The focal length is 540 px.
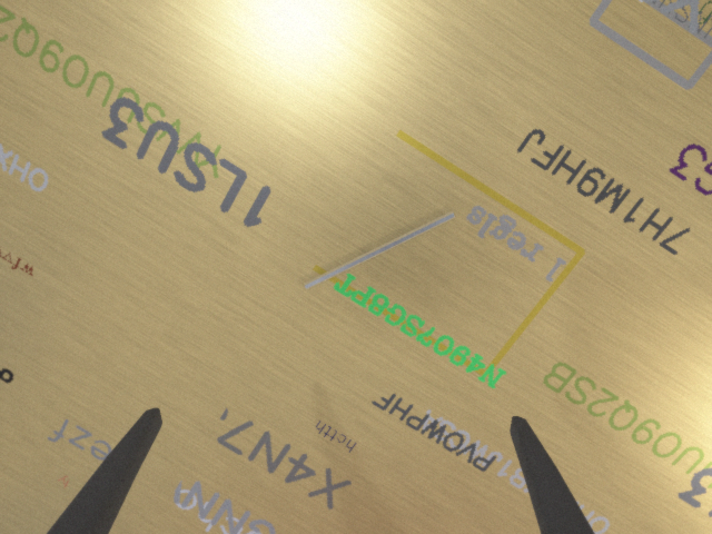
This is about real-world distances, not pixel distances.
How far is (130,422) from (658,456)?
0.270 m

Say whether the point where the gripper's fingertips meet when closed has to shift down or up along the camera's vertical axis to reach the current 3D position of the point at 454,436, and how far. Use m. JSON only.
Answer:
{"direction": "down", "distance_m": 0.042}

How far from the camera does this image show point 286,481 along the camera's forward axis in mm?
290

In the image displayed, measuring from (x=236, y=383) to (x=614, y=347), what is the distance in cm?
18.5

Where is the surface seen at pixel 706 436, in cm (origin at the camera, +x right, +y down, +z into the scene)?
(16.8, 8.1, 25.8)

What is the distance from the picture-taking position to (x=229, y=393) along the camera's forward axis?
0.280 metres

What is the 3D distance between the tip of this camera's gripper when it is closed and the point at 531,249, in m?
0.135

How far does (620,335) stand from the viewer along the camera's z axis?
0.818 feet

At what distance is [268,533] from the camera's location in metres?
0.300

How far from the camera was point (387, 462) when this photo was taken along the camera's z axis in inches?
11.03

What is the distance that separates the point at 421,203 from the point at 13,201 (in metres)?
0.198

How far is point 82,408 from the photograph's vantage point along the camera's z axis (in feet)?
0.958

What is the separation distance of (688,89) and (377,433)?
8.20 inches

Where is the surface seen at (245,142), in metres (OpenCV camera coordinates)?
(-0.050, -0.056, 0.245)

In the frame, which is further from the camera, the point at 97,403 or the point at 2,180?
the point at 97,403

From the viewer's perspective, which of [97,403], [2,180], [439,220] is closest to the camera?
[439,220]

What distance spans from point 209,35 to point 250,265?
10.4 centimetres

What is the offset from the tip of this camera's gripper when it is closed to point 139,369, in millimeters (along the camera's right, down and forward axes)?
(-107, 11, 130)

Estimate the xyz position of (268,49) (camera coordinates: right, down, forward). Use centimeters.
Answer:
(-3.8, -9.4, 23.3)

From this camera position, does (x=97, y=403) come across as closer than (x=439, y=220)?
No

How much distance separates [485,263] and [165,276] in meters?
0.155

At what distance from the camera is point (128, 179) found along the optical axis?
255 mm

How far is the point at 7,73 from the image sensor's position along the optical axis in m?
0.248

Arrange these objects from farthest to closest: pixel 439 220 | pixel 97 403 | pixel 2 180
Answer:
pixel 97 403
pixel 2 180
pixel 439 220

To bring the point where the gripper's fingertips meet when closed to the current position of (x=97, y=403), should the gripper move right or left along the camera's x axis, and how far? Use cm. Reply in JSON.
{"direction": "left", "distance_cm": 13.3}

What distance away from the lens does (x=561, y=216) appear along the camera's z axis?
0.238m

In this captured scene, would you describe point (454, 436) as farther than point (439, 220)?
Yes
